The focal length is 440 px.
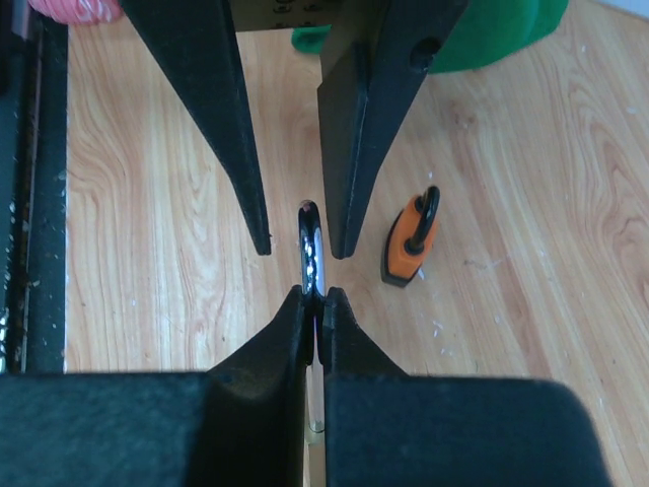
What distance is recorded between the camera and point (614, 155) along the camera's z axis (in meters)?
0.31

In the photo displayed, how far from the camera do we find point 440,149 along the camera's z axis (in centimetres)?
30.4

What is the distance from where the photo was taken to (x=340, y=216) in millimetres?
148

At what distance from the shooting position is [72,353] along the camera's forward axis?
246 millimetres

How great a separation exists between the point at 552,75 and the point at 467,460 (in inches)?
14.85

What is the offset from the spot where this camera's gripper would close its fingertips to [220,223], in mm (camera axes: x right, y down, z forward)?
(-64, -31, 128)

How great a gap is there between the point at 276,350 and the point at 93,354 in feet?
0.66

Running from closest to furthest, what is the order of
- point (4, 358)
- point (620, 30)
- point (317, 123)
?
point (4, 358)
point (317, 123)
point (620, 30)

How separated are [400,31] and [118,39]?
0.987ft

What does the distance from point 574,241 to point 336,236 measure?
0.679 feet

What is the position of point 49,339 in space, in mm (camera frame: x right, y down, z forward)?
(-160, 56, 257)

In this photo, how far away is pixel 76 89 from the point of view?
0.31 meters

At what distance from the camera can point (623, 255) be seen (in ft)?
0.93

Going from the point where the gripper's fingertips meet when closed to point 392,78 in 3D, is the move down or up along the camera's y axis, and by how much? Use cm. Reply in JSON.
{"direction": "up", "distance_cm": 6.1}

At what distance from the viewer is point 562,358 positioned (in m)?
0.26

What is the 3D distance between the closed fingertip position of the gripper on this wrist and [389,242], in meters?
0.12

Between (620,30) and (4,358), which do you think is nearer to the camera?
(4,358)

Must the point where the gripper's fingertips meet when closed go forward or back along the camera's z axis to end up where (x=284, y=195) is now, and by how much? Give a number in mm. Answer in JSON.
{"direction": "forward", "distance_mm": 137}

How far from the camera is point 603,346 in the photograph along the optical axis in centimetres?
26.1

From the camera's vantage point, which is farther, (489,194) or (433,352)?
(489,194)

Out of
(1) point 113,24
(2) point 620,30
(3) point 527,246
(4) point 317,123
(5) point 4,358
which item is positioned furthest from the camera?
(2) point 620,30

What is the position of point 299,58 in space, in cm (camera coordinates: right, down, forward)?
(-1.8, -13.9, 32.7)

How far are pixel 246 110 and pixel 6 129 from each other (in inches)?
10.44

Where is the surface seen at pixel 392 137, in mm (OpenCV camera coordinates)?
(20, -31, 126)

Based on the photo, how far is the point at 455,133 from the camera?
0.31m

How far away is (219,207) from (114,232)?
66mm

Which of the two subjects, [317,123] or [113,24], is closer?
[317,123]
